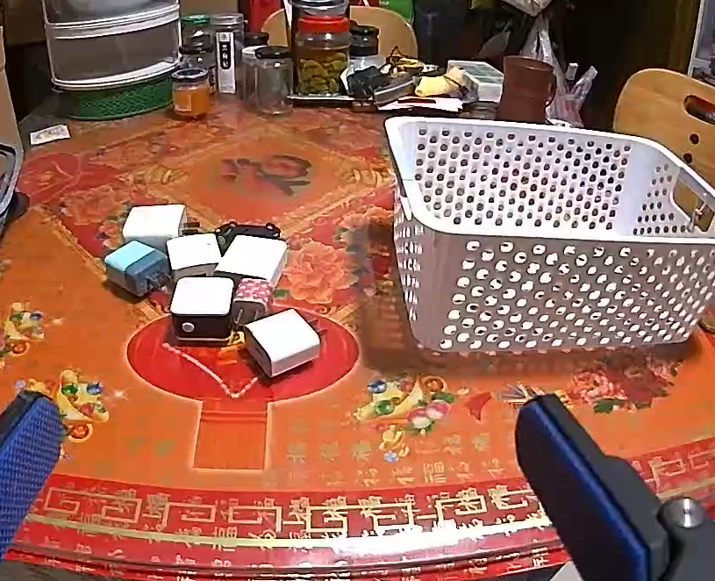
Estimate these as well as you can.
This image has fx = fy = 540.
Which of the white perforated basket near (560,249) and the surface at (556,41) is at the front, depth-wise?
The closer one is the white perforated basket near (560,249).
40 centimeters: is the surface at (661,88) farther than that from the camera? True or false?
true
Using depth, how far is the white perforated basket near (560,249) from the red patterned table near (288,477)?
roughly 23.4 centimeters
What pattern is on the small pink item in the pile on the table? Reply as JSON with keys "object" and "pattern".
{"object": "small pink item", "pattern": "white polka dots"}
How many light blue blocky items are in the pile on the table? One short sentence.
There is one light blue item in the pile.
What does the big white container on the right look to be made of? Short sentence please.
It looks like it's made of plastic.
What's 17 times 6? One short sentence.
17 times 6 is 102.
